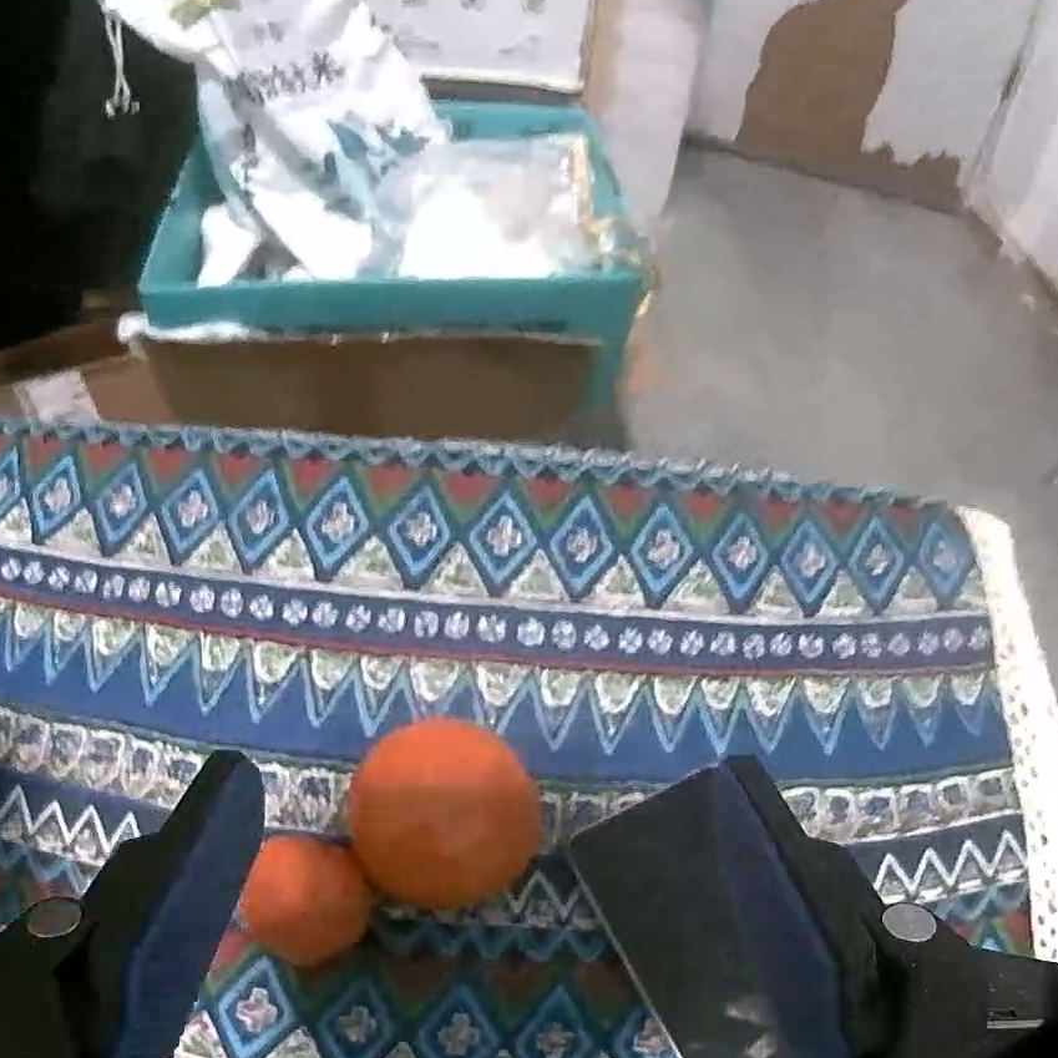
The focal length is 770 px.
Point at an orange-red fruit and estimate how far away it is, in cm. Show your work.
Location: (439, 809)
Edge pixels: (395, 730), (487, 897)
Span in the image = √((487 − 395)² + (897 − 730)²) = 191 px
Actual span ≈ 6.4 cm
Distance = focal length × actual span / span in the image = 770 × 6.4 / 191 = 25.8 cm
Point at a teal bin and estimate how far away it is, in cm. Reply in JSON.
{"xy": [583, 303], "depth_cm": 50.2}
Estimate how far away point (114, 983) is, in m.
0.06
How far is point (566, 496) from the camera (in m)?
0.34
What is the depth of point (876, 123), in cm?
129.5
